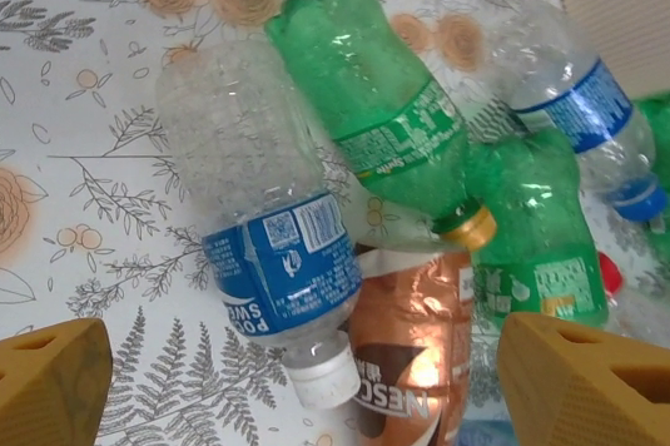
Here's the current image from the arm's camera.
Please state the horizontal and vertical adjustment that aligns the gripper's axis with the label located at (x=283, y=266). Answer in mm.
7 mm to the left, 51 mm down.

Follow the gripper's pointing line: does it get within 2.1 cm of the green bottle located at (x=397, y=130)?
No.

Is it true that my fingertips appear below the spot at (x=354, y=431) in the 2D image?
No.

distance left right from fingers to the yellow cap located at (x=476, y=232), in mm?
91 mm to the right.

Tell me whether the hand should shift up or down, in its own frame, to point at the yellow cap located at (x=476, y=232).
Down.

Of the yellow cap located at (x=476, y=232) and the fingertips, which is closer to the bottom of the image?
The fingertips.

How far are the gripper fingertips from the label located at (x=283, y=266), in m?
0.102 m.

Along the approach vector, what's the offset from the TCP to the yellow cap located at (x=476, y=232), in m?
0.144 m.

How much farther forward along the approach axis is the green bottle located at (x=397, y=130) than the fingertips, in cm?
14.5 cm.

